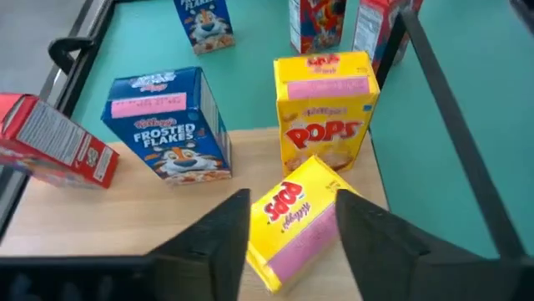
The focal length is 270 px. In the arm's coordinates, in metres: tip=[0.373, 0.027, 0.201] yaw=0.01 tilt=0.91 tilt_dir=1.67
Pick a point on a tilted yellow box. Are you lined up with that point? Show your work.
Tilted yellow box: at (301, 221)
Where the gripper would land, going straight down: (297, 225)
Error right in the picture ≈ 0.002 m
Error up in the picture ≈ 0.001 m
Picture right, in the arm's axes = (cos(yaw), sin(yaw)) = (cos(0.01), sin(0.01)) = (1.000, 0.010)
Picture up, in the arm's axes = (-sin(yaw), cos(yaw)) = (-0.010, 1.000)
Move = error right × picture right + error up × picture up = 0.002 × (1.000, 0.010) + 0.001 × (-0.010, 1.000) = (0.002, 0.001) m
New position = tip + move = (0.373, 0.027) + (0.002, 0.001) = (0.375, 0.028) m
Distance to move = √(0.002² + 0.001²) = 0.002 m
Lined up (within 0.02 m)? 0.002 < 0.02, so yes
